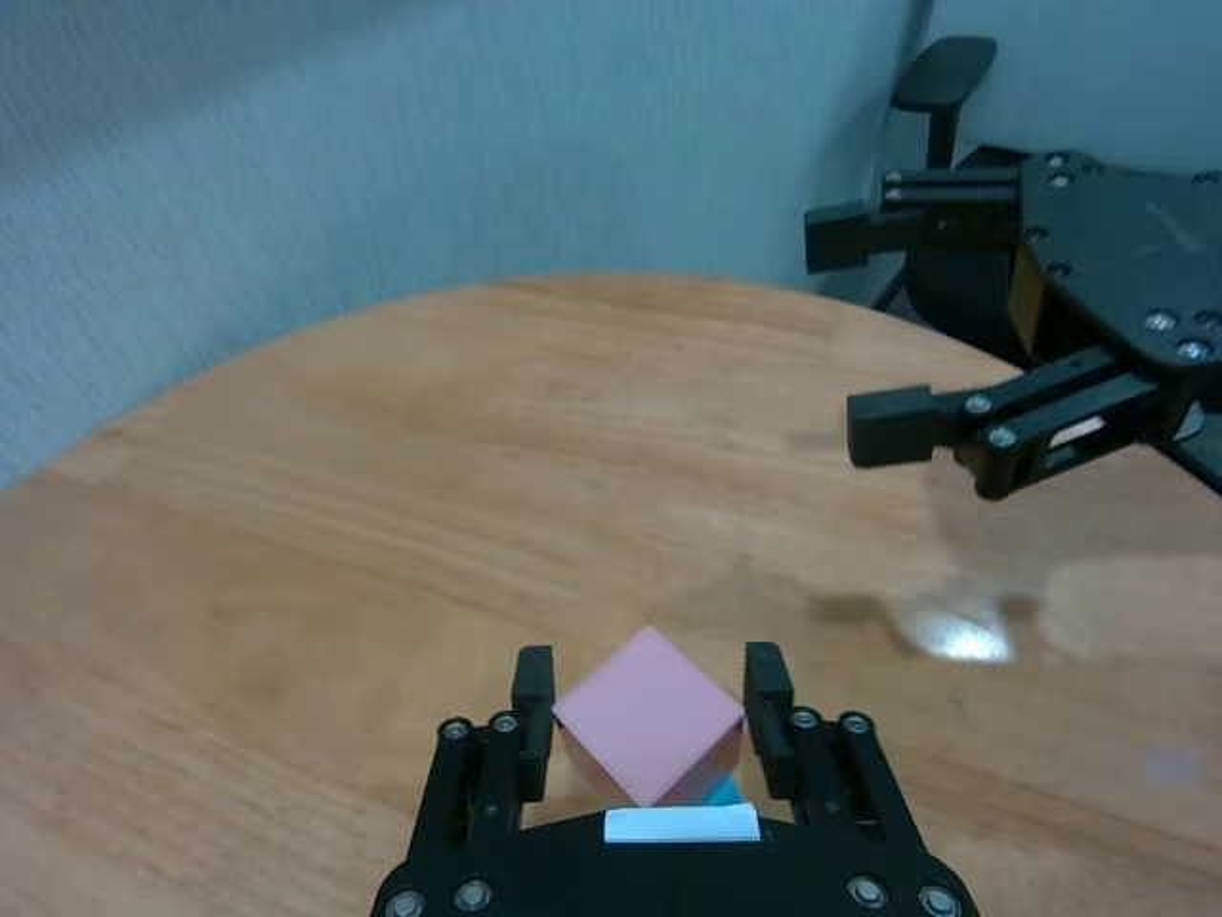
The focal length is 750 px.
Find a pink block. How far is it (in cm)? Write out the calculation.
Pixel: (646, 715)
Edges: (595, 673), (711, 789)
Size in pixels = sqrt((711 - 595)^2 + (789 - 673)^2) = 164 px
True size ≈ 3.6 cm
Distance from the camera = focal length * true size / size in pixels = 750 * 3.6 / 164 = 16.5 cm
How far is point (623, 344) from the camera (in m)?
0.388
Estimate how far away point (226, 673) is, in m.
0.281
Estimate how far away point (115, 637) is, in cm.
29.7
